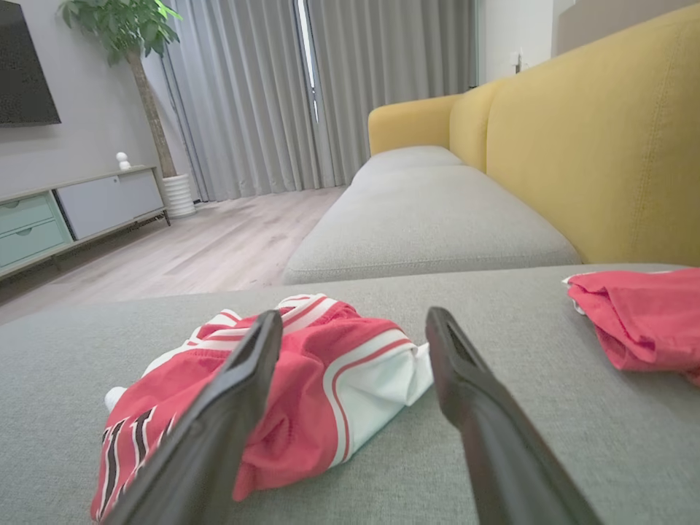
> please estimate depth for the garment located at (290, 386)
19 centimetres
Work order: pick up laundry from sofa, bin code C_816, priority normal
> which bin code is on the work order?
C_816
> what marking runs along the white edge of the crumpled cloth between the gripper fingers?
a red stripe
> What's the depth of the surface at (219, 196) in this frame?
392 centimetres
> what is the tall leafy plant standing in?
a white ribbed pot
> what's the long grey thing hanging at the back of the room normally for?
covering the window, blocking light
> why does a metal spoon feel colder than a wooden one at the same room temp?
Metal conducts heat away from your hand faster than wood does.
